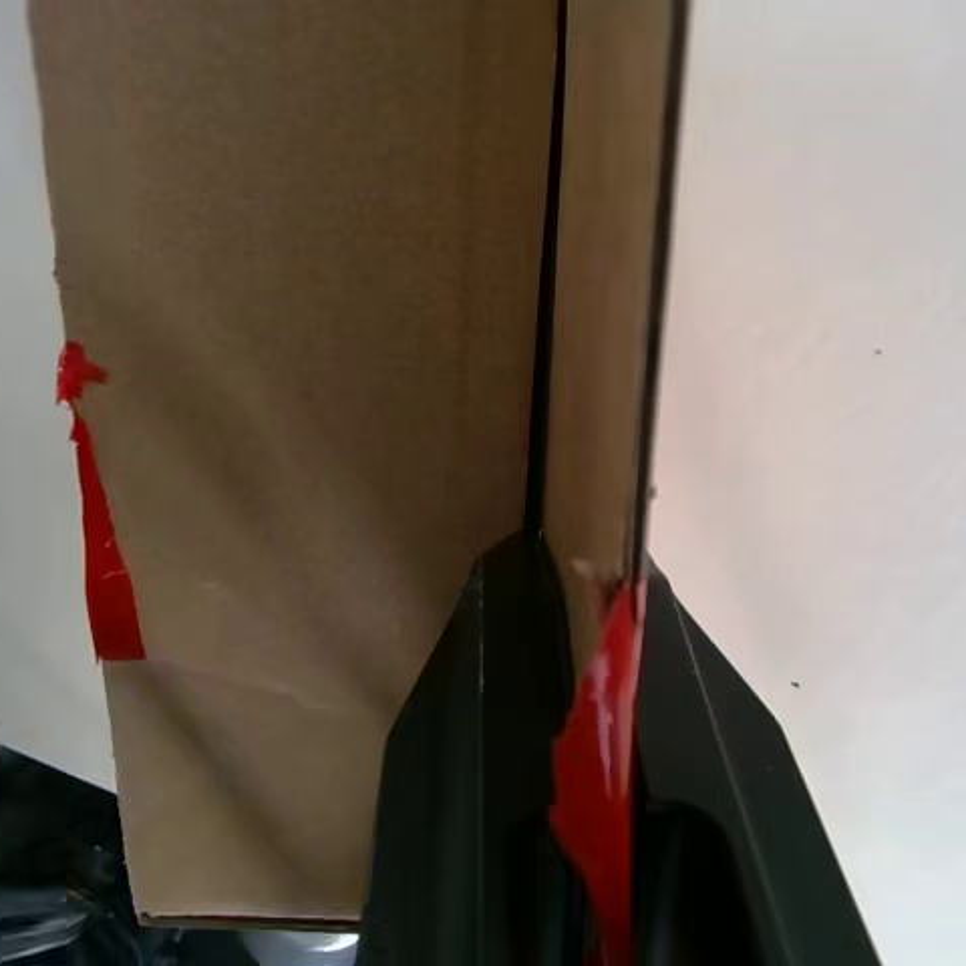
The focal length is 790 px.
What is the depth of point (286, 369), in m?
0.09
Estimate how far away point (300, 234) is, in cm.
8.8
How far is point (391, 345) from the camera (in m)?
0.09
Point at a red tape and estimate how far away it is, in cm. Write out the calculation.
Location: (107, 584)
Endpoints: (76, 343), (118, 659)
Size in pixels = sqrt((118 - 76)**2 + (659 - 343)**2) = 319 px
Real size ~ 3.8 cm
Distance from the camera = focal length * real size / size in pixels = 790 * 3.8 / 319 = 9.4 cm
